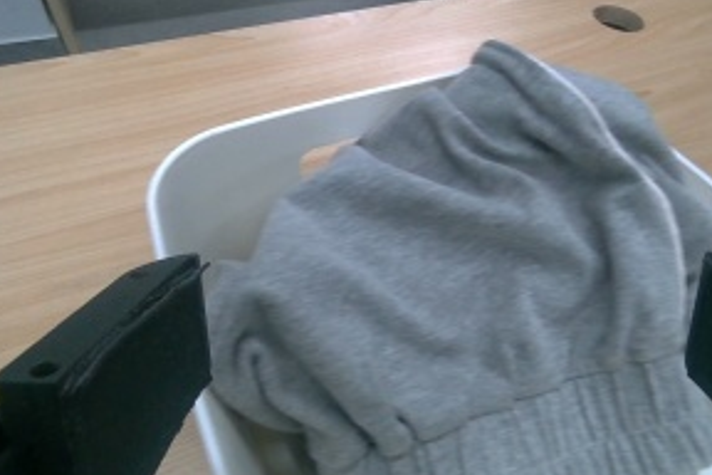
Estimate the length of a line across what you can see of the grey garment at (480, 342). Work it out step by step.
Real size ≈ 16.7 cm
Opposite edges: (317, 464), (683, 191)
Size in pixels = √((683 - 317)² + (464 - 191)²) = 457 px
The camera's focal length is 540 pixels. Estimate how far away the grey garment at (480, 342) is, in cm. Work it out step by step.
Depth = focal length · real size / size in pixels = 540 · 16.7 / 457 = 19.7 cm
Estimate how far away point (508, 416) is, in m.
0.186
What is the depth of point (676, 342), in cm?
18.5
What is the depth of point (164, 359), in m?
0.078
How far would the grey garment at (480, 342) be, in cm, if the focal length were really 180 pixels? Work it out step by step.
Depth = focal length · real size / size in pixels = 180 · 16.7 / 457 = 6.6 cm
